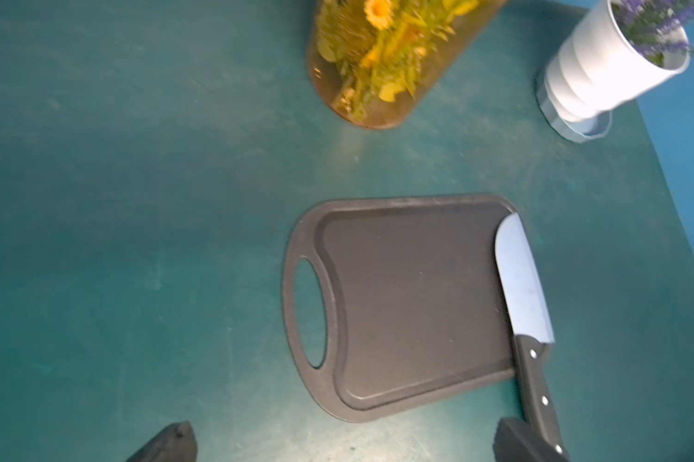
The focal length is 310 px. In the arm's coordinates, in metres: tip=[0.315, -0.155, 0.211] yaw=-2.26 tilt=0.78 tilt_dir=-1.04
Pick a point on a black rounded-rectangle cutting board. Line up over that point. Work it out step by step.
Black rounded-rectangle cutting board: at (399, 257)
Going straight down, the gripper lands at: (276, 359)
Error right in the image ≈ 0.125 m
Error up in the image ≈ 0.092 m
Image right, in the arm's axes = (cos(yaw), sin(yaw)) = (cos(-2.26), sin(-2.26)) = (-0.636, -0.772)
Image up, in the arm's axes = (-sin(yaw), cos(yaw)) = (0.772, -0.636)
Move = error right * image right + error up * image up = 0.125 * (-0.636, -0.772) + 0.092 * (0.772, -0.636) = (-0.008, -0.155) m
New position = tip + move = (0.315, -0.155) + (-0.008, -0.155) = (0.307, -0.310) m
Length of the move = sqrt((-0.008)^2 + (-0.155)^2) = 0.155 m
Lined up before the move (within 0.02 m)? 0.155 >= 0.02, so no
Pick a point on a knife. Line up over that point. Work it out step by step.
Knife: at (520, 280)
Going straight down, the gripper lands at: (276, 359)
Error right in the image ≈ 0.281 m
Error up in the image ≈ 0.075 m
Image right, in the arm's axes = (cos(yaw), sin(yaw)) = (cos(-2.26), sin(-2.26)) = (-0.636, -0.772)
Image up, in the arm's axes = (-sin(yaw), cos(yaw)) = (0.772, -0.636)
Move = error right * image right + error up * image up = 0.281 * (-0.636, -0.772) + 0.075 * (0.772, -0.636) = (-0.121, -0.265) m
New position = tip + move = (0.315, -0.155) + (-0.121, -0.265) = (0.194, -0.420) m
Length of the move = sqrt((-0.121)^2 + (-0.265)^2) = 0.291 m
Lined up before the move (within 0.02 m)? 0.291 >= 0.02, so no
